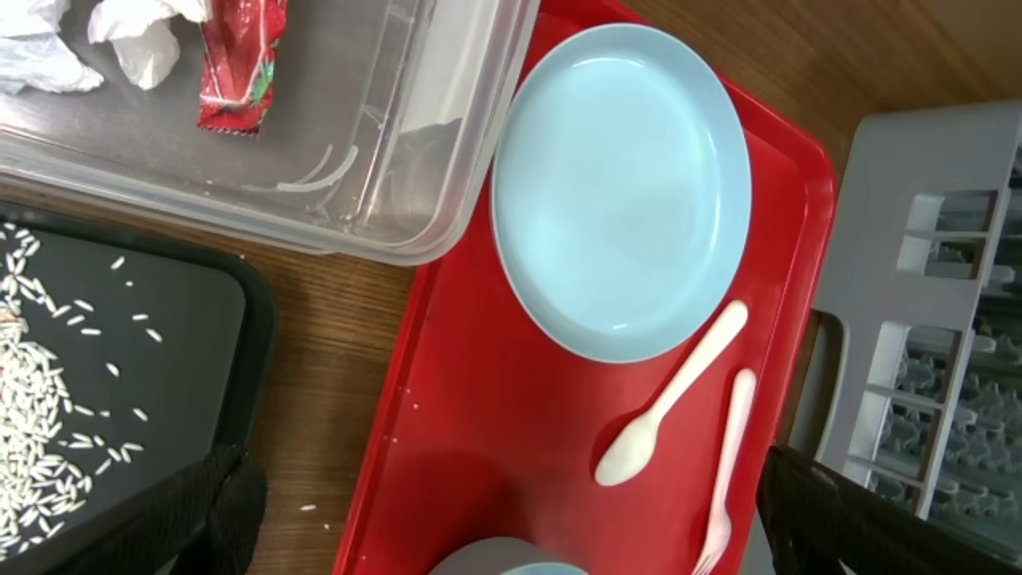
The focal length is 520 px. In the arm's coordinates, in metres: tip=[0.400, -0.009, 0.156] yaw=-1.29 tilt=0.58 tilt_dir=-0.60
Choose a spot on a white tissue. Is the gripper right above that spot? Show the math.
White tissue: pixel (115, 26)
Spot straight below the gripper: (347, 328)
Offset right in the picture ≈ -0.079 m
Offset up in the picture ≈ 0.113 m
Picture right, in the arm's axes = (cos(yaw), sin(yaw)) = (cos(-1.29), sin(-1.29)) = (0.277, -0.961)
Picture up, in the arm's axes = (-sin(yaw), cos(yaw)) = (0.961, 0.277)
Move = offset right * picture right + offset up * picture up = -0.079 * (0.277, -0.961) + 0.113 * (0.961, 0.277) = (0.087, 0.107) m
Goal = tip + move = (0.400, -0.009) + (0.087, 0.107) = (0.487, 0.098) m
Length of the move = sqrt(0.087^2 + 0.107^2) = 0.138 m
Lined up (within 0.02 m)? 0.138 >= 0.02, so no
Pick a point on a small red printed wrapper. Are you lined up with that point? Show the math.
Small red printed wrapper: pixel (243, 31)
Spot straight below the gripper: (347, 328)
Offset right in the picture ≈ -0.040 m
Offset up in the picture ≈ 0.120 m
Picture right, in the arm's axes = (cos(yaw), sin(yaw)) = (cos(-1.29), sin(-1.29)) = (0.277, -0.961)
Picture up, in the arm's axes = (-sin(yaw), cos(yaw)) = (0.961, 0.277)
Move = offset right * picture right + offset up * picture up = -0.040 * (0.277, -0.961) + 0.120 * (0.961, 0.277) = (0.104, 0.072) m
Goal = tip + move = (0.400, -0.009) + (0.104, 0.072) = (0.504, 0.063) m
Length of the move = sqrt(0.104^2 + 0.072^2) = 0.126 m
Lined up (within 0.02 m)? 0.126 >= 0.02, so no
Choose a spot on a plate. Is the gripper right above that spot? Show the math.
Plate: pixel (623, 178)
Spot straight below the gripper: (347, 328)
Offset right in the picture ≈ 0.157 m
Offset up in the picture ≈ 0.079 m
Picture right, in the arm's axes = (cos(yaw), sin(yaw)) = (cos(-1.29), sin(-1.29)) = (0.277, -0.961)
Picture up, in the arm's axes = (-sin(yaw), cos(yaw)) = (0.961, 0.277)
Move = offset right * picture right + offset up * picture up = 0.157 * (0.277, -0.961) + 0.079 * (0.961, 0.277) = (0.119, -0.129) m
Goal = tip + move = (0.400, -0.009) + (0.119, -0.129) = (0.519, -0.138) m
Length of the move = sqrt(0.119^2 + (-0.129)^2) = 0.176 m
Lined up (within 0.02 m)? 0.176 >= 0.02, so no
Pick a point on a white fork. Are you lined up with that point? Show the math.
White fork: pixel (719, 527)
Spot straight below the gripper: (347, 328)
Offset right in the picture ≈ 0.253 m
Offset up in the picture ≈ -0.163 m
Picture right, in the arm's axes = (cos(yaw), sin(yaw)) = (cos(-1.29), sin(-1.29)) = (0.277, -0.961)
Picture up, in the arm's axes = (-sin(yaw), cos(yaw)) = (0.961, 0.277)
Move = offset right * picture right + offset up * picture up = 0.253 * (0.277, -0.961) + (-0.163) * (0.961, 0.277) = (-0.087, -0.288) m
Goal = tip + move = (0.400, -0.009) + (-0.087, -0.288) = (0.313, -0.297) m
Length of the move = sqrt((-0.087)^2 + (-0.288)^2) = 0.301 m
Lined up (within 0.02 m)? 0.301 >= 0.02, so no
